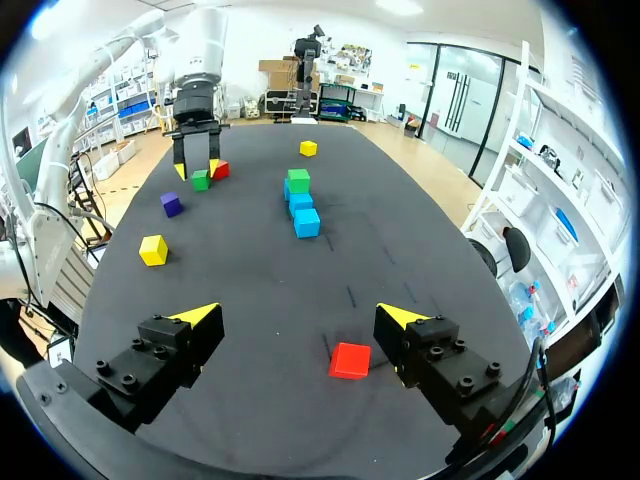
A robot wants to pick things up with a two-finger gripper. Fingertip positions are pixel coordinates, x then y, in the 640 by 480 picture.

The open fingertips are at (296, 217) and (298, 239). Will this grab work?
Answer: Yes

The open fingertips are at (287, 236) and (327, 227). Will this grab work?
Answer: Yes

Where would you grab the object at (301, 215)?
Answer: [[288, 229], [322, 226]]

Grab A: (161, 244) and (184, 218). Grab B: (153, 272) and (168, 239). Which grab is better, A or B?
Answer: B

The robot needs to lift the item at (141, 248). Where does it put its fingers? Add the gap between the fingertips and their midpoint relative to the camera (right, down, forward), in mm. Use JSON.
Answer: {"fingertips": [[141, 277], [168, 234]], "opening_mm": 82, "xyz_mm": [-214, 30, 243]}

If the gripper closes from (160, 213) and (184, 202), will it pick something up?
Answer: Yes

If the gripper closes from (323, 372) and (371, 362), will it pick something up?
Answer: Yes

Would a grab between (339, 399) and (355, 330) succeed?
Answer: Yes

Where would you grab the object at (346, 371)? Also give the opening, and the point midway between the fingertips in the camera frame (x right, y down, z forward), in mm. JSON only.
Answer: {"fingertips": [[320, 360], [371, 366]], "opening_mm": 53, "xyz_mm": [39, 128, 175]}

